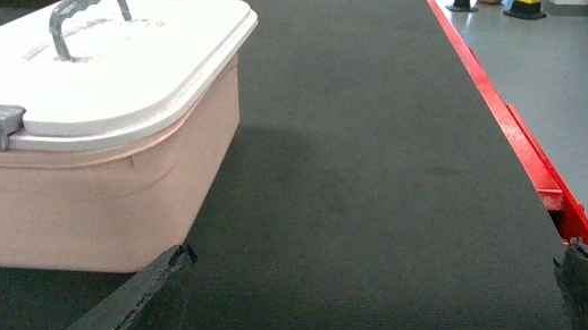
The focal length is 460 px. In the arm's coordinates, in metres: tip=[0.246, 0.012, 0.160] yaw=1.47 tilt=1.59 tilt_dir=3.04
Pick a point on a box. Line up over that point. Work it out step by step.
Box: pixel (99, 178)
Where the gripper would land: below the picture
Gap right in the picture ≈ -0.169 m
Gap up in the picture ≈ 0.180 m
Picture right, in the arm's axes = (cos(yaw), sin(yaw)) = (cos(1.47), sin(1.47)) = (0.101, 0.995)
Picture up, in the arm's axes = (-sin(yaw), cos(yaw)) = (-0.995, 0.101)
Move = gap right × picture right + gap up × picture up = -0.169 × (0.101, 0.995) + 0.180 × (-0.995, 0.101) = (-0.196, -0.150) m
New position = tip + move = (0.246, 0.012) + (-0.196, -0.150) = (0.050, -0.138) m
Length of the move = √((-0.196)² + (-0.150)²) = 0.247 m
Lined up before the move (within 0.02 m)? 0.247 ≥ 0.02, so no
